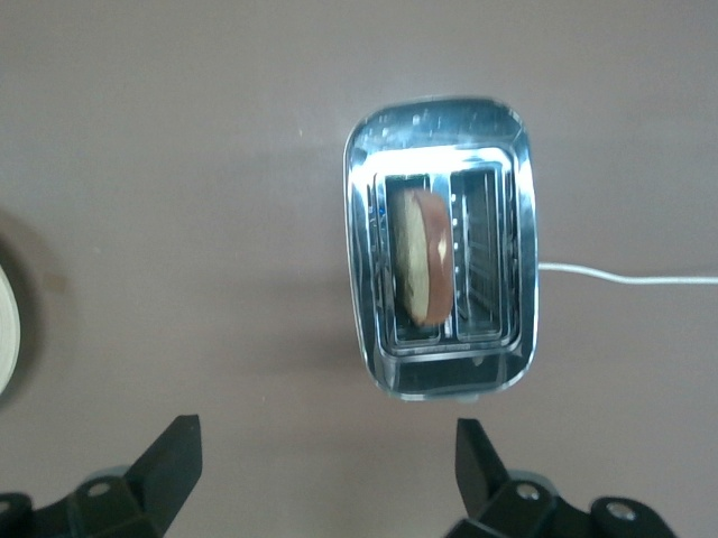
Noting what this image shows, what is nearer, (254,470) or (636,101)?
(636,101)

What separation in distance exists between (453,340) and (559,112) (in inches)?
12.93

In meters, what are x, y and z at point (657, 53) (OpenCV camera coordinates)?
(0.347, -0.256, 0.505)

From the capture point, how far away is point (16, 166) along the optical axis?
20.80 inches

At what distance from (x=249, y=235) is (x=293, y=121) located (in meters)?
0.148

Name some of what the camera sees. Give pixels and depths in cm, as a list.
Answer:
- toaster [438, 129]: 34.3 cm

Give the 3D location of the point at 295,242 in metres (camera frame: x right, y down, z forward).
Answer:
(-0.082, -0.035, 0.538)

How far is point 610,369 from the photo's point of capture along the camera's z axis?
0.557m

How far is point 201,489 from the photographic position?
1.917 feet

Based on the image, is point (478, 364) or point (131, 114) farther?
point (131, 114)

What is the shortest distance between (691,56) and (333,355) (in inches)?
21.96

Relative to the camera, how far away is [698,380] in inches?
21.96

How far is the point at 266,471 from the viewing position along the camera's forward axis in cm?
58.0

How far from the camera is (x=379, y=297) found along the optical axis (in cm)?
36.4

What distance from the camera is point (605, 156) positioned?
52.1 centimetres

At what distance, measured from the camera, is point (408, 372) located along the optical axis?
37.0cm

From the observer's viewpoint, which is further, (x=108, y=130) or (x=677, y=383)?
(x=677, y=383)

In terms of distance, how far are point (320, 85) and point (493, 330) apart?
344 millimetres
